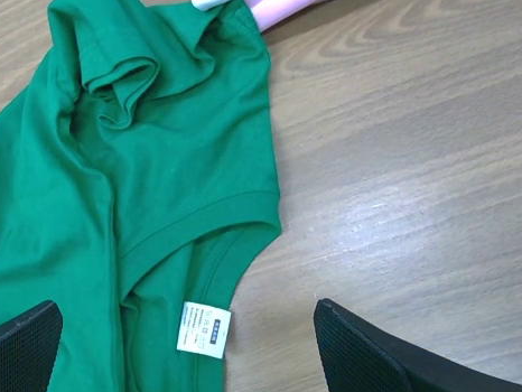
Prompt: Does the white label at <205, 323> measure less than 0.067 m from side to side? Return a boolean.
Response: true

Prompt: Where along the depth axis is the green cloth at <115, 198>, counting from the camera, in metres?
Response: 0.291 m

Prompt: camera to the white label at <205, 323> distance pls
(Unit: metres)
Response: 0.274 m

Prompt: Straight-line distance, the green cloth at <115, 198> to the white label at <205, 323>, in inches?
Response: 4.0 in

